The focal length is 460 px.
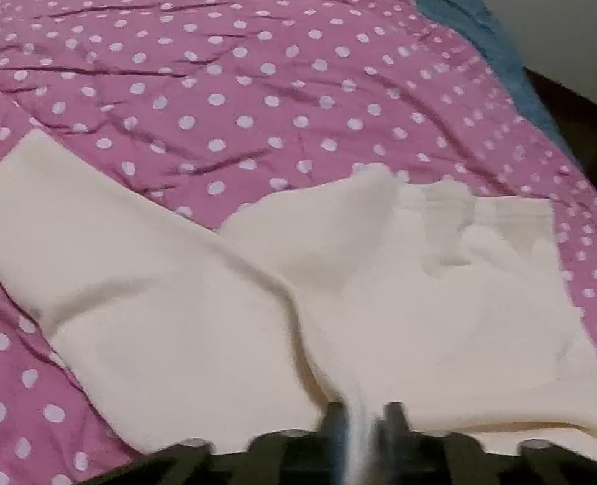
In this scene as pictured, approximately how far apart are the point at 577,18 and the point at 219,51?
238.5 centimetres

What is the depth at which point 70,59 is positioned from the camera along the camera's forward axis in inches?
11.05

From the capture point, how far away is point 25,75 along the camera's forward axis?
268 millimetres

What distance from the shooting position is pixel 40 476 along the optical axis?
16.0cm

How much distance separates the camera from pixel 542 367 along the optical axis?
0.709ft

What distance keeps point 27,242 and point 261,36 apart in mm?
212

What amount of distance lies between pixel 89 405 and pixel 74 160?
136 mm

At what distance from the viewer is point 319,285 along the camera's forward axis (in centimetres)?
23.1

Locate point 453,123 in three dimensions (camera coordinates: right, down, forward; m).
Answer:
(0.118, -0.095, 0.339)

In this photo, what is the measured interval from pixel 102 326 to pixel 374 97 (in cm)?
23.3

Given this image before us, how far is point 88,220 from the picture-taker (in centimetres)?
22.4

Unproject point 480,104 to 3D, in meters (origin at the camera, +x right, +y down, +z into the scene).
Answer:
(0.156, -0.126, 0.373)

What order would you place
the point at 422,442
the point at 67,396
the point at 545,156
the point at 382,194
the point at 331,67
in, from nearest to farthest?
1. the point at 422,442
2. the point at 67,396
3. the point at 382,194
4. the point at 331,67
5. the point at 545,156

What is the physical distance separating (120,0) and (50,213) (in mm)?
234

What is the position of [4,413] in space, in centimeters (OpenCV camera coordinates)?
(-13.7, 7.1, 16.8)

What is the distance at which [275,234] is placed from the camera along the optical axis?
9.23 inches

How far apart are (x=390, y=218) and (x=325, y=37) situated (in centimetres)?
15.1

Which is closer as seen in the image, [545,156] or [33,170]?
[33,170]

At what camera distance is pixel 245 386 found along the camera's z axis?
183 mm

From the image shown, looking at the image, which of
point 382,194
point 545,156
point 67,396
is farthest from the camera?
point 545,156

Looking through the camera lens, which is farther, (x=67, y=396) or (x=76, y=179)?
(x=76, y=179)

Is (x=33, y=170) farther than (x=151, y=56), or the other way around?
(x=151, y=56)

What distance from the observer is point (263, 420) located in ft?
0.56
